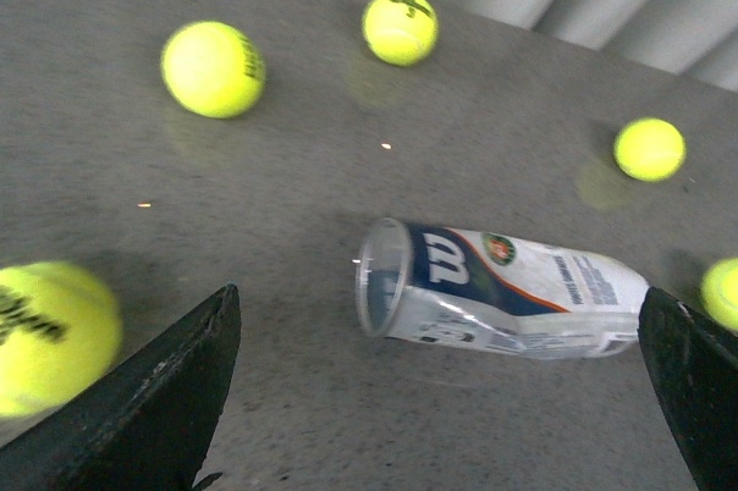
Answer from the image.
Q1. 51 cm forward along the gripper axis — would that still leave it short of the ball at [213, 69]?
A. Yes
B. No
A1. B

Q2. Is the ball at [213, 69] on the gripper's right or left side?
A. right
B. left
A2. B

